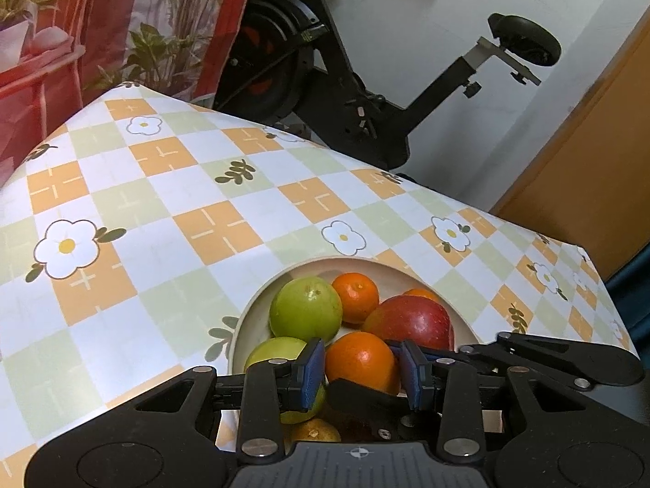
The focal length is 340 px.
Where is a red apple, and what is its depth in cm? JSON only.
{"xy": [419, 320], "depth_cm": 18.9}
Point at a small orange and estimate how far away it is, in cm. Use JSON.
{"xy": [358, 357], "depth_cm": 15.2}
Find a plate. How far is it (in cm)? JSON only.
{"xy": [253, 330], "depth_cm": 19.4}
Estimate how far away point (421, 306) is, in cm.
19.4
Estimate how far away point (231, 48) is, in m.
0.906
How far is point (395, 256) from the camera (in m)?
0.326
